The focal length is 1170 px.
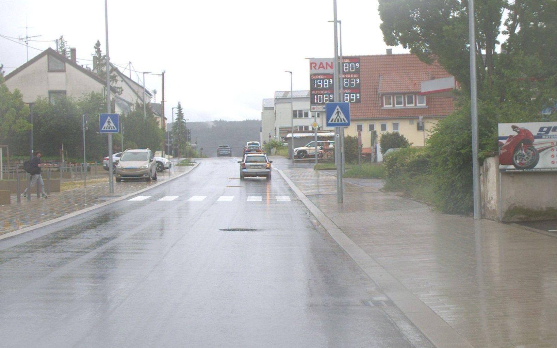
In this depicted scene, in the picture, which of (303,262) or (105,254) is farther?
(105,254)

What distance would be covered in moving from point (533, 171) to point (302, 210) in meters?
12.8

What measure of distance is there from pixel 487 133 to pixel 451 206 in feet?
13.2

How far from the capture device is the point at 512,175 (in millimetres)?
23974

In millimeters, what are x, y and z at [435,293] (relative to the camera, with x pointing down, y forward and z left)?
(1343, 13163, -1772)

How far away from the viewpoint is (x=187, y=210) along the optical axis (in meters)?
46.1

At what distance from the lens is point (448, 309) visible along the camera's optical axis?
11.7m

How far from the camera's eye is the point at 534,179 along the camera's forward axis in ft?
78.5

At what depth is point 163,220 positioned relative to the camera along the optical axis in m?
46.0

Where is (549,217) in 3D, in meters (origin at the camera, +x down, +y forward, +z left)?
(0.89, 23.79, -5.53)

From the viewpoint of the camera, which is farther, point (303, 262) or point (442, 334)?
point (303, 262)

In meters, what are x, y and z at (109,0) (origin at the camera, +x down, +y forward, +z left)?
(-6.72, 45.45, 6.58)

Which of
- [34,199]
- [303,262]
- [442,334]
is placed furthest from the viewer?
[34,199]

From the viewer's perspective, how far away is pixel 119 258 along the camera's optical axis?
151ft

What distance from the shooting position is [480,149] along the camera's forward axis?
85.6ft

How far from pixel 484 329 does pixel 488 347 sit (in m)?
0.80

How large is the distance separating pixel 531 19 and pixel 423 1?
12.9ft

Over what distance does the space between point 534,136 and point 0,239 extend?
1081 cm

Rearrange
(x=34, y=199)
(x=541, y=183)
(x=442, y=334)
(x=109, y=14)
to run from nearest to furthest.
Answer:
1. (x=442, y=334)
2. (x=541, y=183)
3. (x=34, y=199)
4. (x=109, y=14)

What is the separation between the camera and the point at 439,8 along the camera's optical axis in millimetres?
37022

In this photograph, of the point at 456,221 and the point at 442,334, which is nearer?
the point at 442,334

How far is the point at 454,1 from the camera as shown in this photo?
3708 centimetres

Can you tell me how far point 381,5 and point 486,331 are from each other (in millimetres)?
26371
